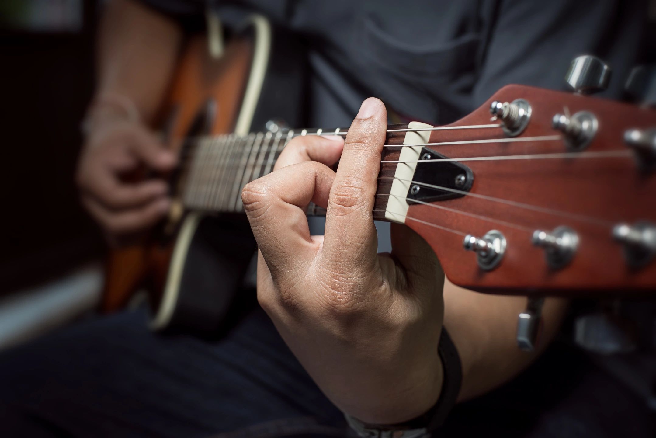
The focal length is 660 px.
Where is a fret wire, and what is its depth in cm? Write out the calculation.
Position in the image: (251, 163)
Opposite edges: (234, 208), (266, 132)
Apparent size = sqrt((266 - 234)^2 + (208 - 132)^2) = 82 px
Real size: about 5.3 cm
Distance = focal length * real size / apparent size = 660 * 5.3 / 82 = 42.7 cm
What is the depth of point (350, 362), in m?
0.329
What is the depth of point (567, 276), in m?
0.240
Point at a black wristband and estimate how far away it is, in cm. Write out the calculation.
Position in the image: (444, 394)
Opposite edges: (378, 435), (458, 356)
Apparent size = sqrt((458 - 378)^2 + (435 - 356)^2) = 112 px
Real size: about 6.2 cm
Distance = focal length * real size / apparent size = 660 * 6.2 / 112 = 36.5 cm
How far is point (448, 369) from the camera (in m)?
0.363
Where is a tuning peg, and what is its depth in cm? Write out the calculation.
Position in the image: (530, 325)
Opposite edges: (524, 351), (535, 297)
Apparent size = sqrt((535 - 524)^2 + (351 - 297)^2) = 55 px
Real size: about 2.2 cm
Distance = focal length * real size / apparent size = 660 * 2.2 / 55 = 26.4 cm
